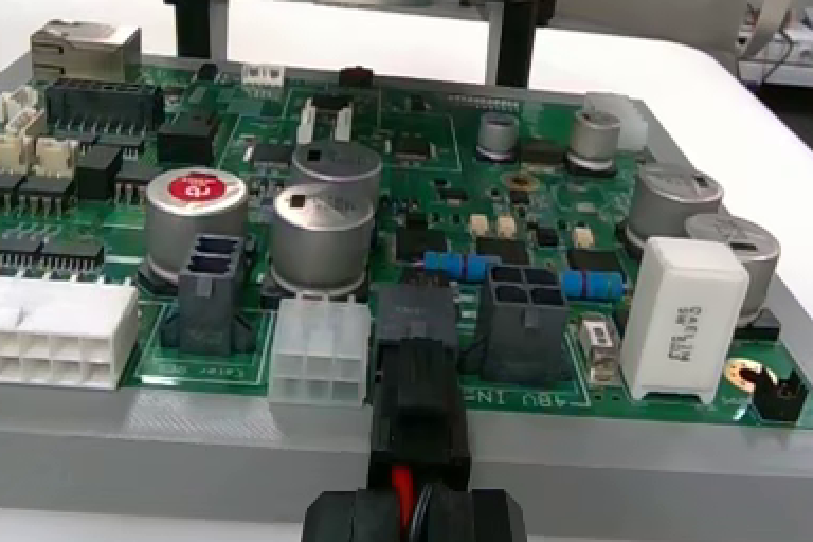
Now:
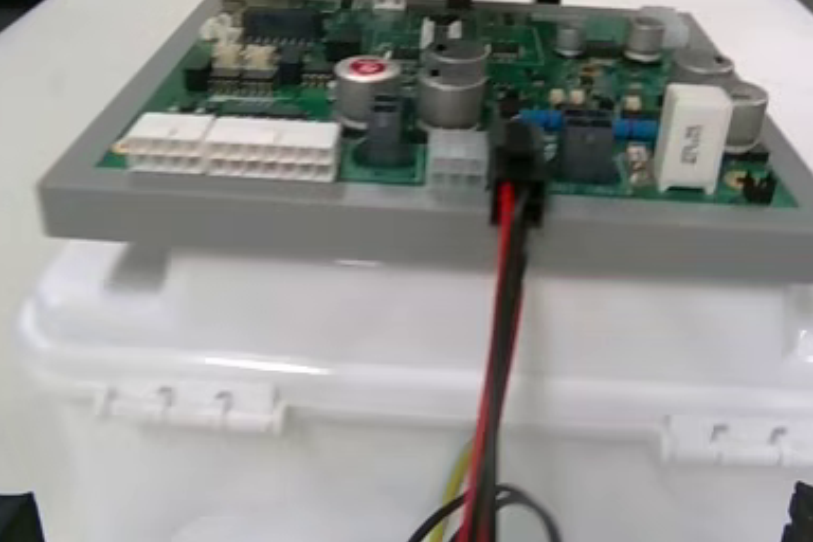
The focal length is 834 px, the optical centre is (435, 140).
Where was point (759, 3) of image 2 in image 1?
[689, 73]
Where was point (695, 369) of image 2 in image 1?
out of view
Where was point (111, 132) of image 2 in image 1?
out of view
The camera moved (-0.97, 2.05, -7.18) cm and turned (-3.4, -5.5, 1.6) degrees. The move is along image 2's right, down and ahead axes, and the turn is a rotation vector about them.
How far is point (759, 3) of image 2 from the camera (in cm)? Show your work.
Match in image 1: (689, 73)
Lens distortion: small
Corrected for the turn = (689, 73) rotated by (3.4, 5.5, -1.6) degrees = (779, 11)
Shift in x = 779 - 759 = 20 px
Pixels from centre = 779 - 435 = 344 px
Depth = (focal length × move right - pixels from centre × move ahead) / shift = (834 × (-0.97) - 344 × (-7.18)) / 20 = (-808.98 - (-2469.92)) / 20 = 1660.94 / 20 = 83.0 cm
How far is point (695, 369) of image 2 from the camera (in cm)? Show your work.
Match in image 1: out of view, so can't triangulate
Estimated depth ≈ 21.0 cm
